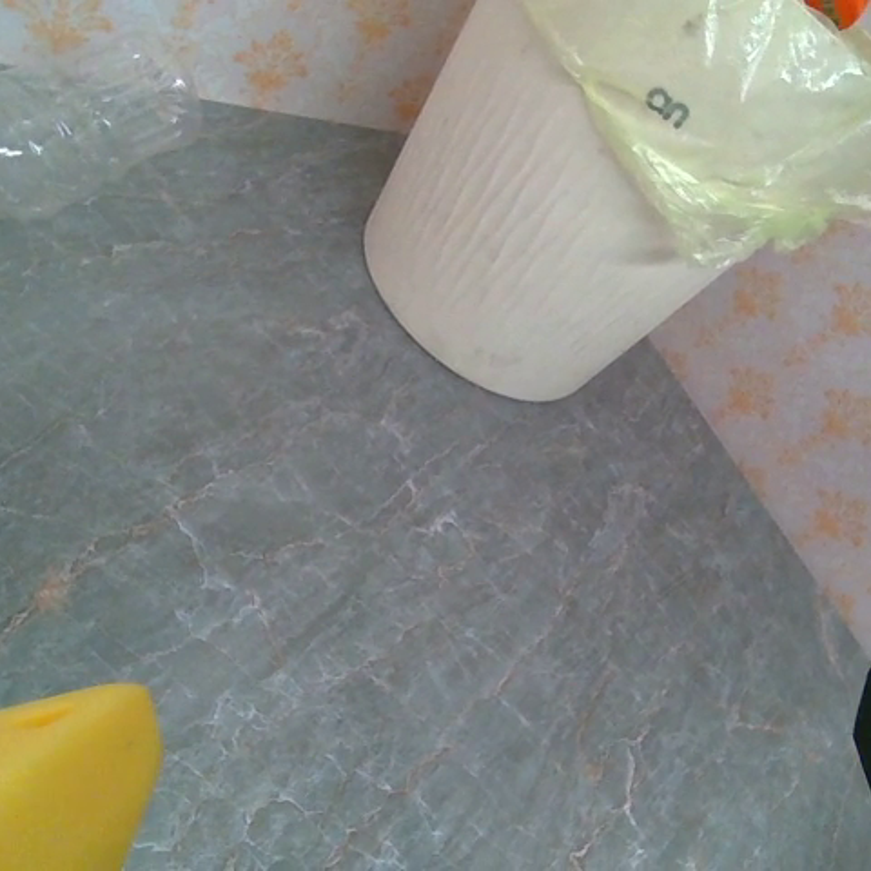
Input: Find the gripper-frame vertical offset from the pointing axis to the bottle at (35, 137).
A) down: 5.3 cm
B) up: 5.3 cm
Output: B)
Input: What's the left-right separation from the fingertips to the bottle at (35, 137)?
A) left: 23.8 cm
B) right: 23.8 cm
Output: A)
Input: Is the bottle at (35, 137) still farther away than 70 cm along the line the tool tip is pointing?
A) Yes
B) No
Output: B)
